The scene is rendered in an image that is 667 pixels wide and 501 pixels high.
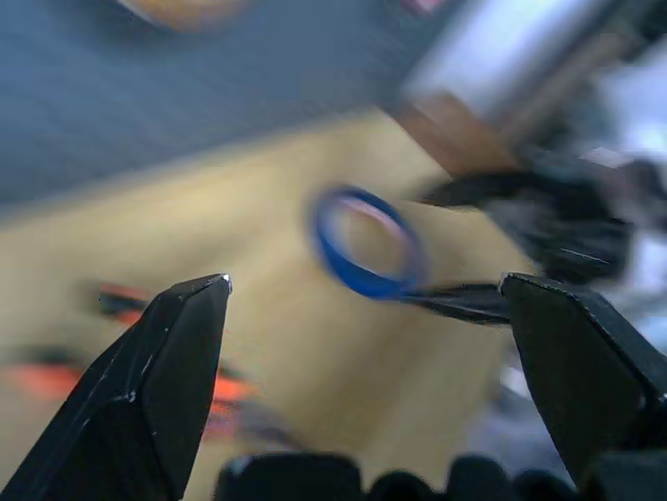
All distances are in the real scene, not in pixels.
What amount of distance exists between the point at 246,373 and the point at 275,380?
0.019 metres

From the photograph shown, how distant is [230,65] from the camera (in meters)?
0.265

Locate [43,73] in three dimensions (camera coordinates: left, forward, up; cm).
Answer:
(12.9, 18.0, 7.9)

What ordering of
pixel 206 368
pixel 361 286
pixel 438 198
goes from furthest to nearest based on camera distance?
1. pixel 361 286
2. pixel 438 198
3. pixel 206 368

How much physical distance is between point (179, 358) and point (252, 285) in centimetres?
20.4

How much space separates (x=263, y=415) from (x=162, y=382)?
17.7cm

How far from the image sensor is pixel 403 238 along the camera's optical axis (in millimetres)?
397

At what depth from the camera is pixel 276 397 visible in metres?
0.240

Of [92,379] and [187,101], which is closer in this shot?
[92,379]

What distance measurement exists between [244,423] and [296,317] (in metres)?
0.078

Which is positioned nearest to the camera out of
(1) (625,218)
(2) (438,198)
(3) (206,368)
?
(3) (206,368)

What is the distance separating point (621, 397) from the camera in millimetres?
65

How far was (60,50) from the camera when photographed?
17.7 cm

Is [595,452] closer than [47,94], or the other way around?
[595,452]

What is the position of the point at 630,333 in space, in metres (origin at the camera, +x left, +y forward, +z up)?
(-0.051, 0.070, -0.014)

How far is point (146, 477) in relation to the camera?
64mm

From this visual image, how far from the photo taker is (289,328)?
0.887ft

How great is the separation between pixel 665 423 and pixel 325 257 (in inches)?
10.69

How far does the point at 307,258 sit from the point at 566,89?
812mm

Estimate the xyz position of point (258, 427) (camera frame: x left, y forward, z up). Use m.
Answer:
(0.041, 0.223, -0.096)

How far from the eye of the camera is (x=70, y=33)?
175mm

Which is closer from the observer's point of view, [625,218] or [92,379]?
[92,379]

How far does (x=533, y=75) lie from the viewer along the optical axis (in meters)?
0.852
